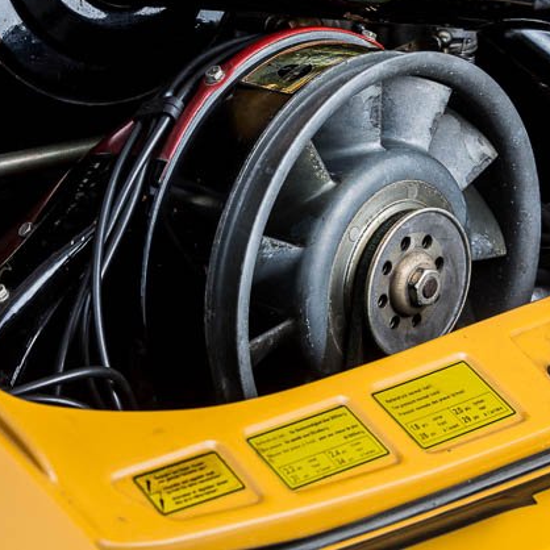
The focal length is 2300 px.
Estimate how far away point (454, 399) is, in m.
1.495
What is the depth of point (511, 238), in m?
1.743
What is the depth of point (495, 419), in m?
1.490
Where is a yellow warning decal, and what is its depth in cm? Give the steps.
Pixel: (317, 446)
Endpoints: (261, 454), (376, 438)
Apparent span = sqrt((376 - 261)**2 + (454 - 438)**2) = 116 px
Actual span ~ 7.3 cm
Distance = focal length * actual span / apparent span = 2300 * 7.3 / 116 = 144.7 cm
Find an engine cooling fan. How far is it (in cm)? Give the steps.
Pixel: (349, 207)
Endpoints: (186, 299), (517, 119)
Apparent span = sqrt((517 - 186)**2 + (299 - 119)**2) = 377 px
Actual span ~ 26.7 cm
Distance = focal length * actual span / apparent span = 2300 * 26.7 / 377 = 162.9 cm
